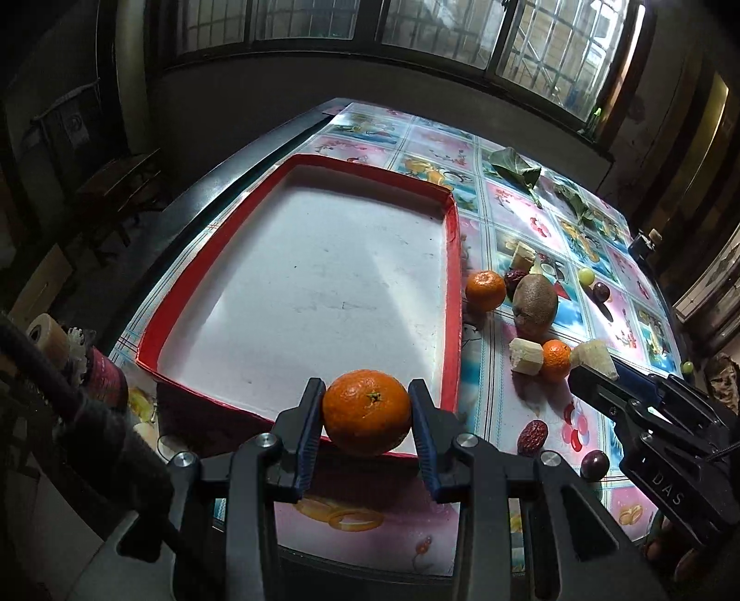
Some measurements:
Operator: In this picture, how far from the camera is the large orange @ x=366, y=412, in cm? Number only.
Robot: 10
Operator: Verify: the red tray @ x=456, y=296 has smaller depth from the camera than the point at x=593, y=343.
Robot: No.
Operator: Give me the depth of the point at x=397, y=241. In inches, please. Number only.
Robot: 11
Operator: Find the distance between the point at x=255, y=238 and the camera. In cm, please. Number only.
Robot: 24
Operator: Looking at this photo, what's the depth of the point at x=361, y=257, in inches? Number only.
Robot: 10
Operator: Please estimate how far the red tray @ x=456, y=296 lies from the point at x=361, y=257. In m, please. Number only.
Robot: 0.09
